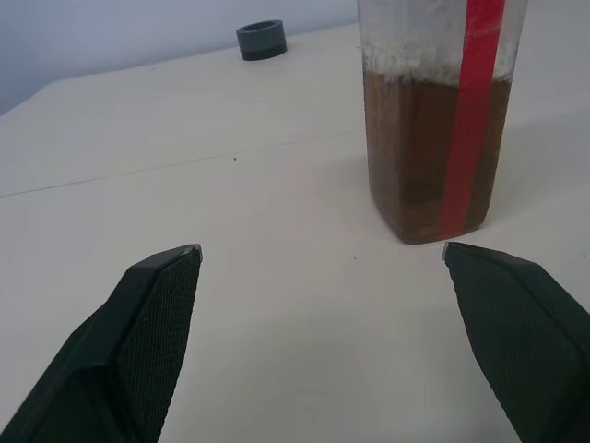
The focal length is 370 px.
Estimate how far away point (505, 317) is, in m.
0.074
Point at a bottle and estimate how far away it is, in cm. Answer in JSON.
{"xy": [442, 119], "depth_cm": 14.2}
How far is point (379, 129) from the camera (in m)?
0.166
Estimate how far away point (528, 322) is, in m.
0.068
